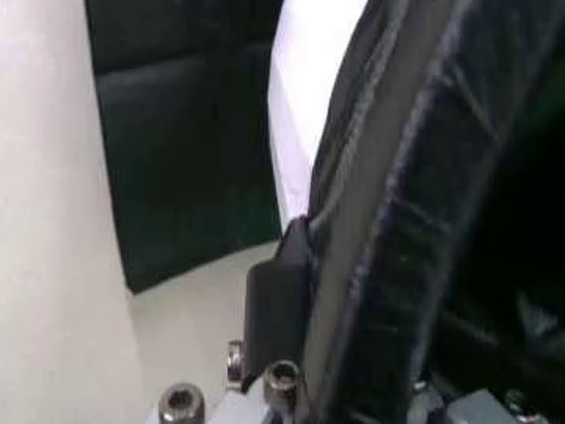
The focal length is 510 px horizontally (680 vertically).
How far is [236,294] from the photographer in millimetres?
450

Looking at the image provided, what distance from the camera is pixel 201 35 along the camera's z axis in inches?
12.45

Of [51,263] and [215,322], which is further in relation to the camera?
[215,322]

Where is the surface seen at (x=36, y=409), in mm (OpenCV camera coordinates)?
(-202, 121, 406)

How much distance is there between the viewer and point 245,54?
1.093 feet

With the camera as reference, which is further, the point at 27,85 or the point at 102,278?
the point at 102,278

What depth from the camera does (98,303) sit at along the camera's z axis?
15.45 inches

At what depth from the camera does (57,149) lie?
32.7 centimetres

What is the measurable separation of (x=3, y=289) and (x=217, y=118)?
174 millimetres

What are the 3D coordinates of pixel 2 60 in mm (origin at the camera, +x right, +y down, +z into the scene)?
(-163, -66, 295)

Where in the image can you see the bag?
(397, 277)

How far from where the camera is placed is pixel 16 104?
0.306 meters

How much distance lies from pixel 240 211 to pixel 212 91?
0.071 m

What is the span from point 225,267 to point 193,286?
0.029m

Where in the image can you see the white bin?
(327, 43)

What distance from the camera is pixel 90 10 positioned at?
11.44 inches

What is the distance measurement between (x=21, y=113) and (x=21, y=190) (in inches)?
1.56

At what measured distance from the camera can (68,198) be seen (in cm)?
34.3
